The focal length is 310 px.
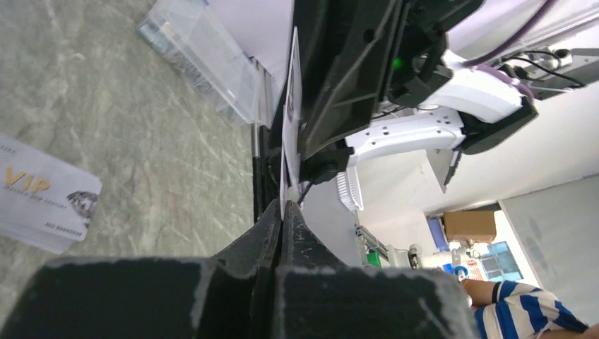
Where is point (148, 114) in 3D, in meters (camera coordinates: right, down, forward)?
(-0.172, -0.065, 0.349)

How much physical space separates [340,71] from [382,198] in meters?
2.02

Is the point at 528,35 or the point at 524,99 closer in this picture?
the point at 524,99

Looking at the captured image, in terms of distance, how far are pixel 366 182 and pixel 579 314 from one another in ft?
5.74

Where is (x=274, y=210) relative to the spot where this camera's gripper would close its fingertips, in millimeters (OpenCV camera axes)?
(-4, -2, -25)

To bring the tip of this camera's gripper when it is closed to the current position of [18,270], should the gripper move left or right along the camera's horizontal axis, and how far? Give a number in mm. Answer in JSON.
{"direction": "left", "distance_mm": 180}

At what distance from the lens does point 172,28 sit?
381 millimetres

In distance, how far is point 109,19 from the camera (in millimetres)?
344

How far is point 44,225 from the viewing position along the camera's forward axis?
0.21 metres

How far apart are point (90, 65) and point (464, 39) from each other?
80.0 centimetres

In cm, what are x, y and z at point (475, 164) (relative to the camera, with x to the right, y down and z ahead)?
(108.0, -4.0, 185.6)

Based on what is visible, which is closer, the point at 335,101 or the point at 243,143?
the point at 335,101

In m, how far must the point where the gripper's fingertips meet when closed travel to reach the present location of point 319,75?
0.09

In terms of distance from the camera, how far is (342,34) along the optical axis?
0.19m

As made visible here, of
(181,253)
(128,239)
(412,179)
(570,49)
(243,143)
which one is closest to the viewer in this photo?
(128,239)

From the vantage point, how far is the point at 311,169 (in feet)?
1.59

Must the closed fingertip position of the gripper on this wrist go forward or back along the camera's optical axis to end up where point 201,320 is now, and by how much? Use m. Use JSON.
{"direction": "back", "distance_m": 0.117}

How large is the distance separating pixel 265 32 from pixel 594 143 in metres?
2.19

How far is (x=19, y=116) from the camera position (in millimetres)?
231

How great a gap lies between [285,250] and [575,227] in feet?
9.82

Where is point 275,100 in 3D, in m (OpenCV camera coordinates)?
(-0.054, -0.163, 0.702)

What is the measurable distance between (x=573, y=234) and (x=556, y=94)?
7.465ft

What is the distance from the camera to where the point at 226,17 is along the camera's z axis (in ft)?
1.93

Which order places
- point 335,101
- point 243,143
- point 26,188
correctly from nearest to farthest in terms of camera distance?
point 335,101 < point 26,188 < point 243,143

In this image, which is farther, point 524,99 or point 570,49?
point 570,49

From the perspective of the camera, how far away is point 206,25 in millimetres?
455

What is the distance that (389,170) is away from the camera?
1.78 m
